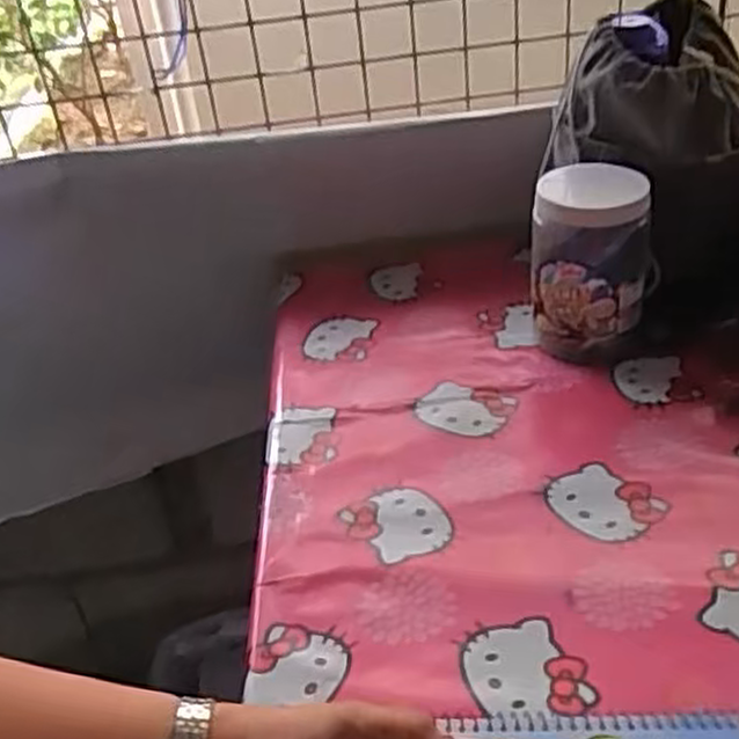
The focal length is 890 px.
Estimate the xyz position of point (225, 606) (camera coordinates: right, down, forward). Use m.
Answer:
(-0.194, 0.319, 1.200)

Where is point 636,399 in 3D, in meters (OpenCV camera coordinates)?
(0.229, 0.025, 0.761)

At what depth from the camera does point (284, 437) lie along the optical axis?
76.9 centimetres

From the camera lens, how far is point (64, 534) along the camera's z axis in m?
1.153

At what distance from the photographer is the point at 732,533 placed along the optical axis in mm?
631

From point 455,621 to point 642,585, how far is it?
0.131 metres

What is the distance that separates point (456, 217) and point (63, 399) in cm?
52.5

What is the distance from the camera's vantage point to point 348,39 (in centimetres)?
92.8

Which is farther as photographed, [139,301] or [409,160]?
[139,301]

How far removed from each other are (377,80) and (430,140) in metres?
0.085

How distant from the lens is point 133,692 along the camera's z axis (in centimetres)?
41.8

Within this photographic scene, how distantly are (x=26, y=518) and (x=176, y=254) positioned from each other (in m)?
0.397

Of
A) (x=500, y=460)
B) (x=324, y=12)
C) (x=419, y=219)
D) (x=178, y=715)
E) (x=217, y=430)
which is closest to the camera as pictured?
(x=178, y=715)

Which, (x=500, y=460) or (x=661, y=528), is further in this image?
(x=500, y=460)

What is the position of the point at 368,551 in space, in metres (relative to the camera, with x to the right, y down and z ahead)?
(0.000, 0.135, 0.657)

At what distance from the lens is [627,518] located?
25.94 inches

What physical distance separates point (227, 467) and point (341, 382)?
0.375 m

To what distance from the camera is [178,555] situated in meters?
1.184

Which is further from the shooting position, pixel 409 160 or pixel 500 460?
pixel 409 160

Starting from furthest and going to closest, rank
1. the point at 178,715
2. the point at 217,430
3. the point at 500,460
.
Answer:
the point at 217,430 → the point at 500,460 → the point at 178,715

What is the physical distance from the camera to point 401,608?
61.2 cm

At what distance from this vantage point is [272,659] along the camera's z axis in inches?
23.23

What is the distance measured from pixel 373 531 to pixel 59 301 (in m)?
0.565
